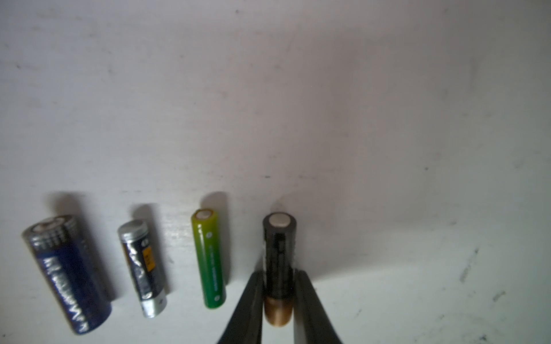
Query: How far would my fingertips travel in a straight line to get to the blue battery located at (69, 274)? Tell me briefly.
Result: Roughly 8.3 cm.
